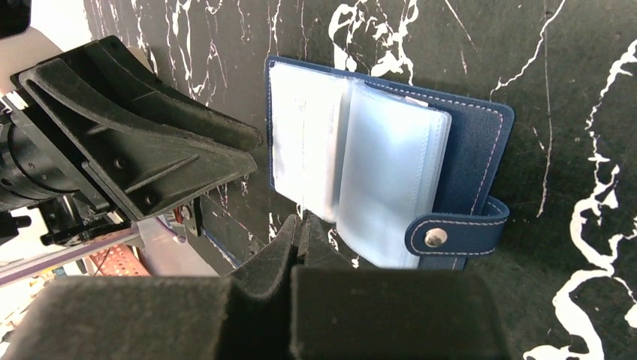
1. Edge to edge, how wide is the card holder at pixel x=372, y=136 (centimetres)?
9.7 cm
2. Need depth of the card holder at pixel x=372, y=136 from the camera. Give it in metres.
0.162 m
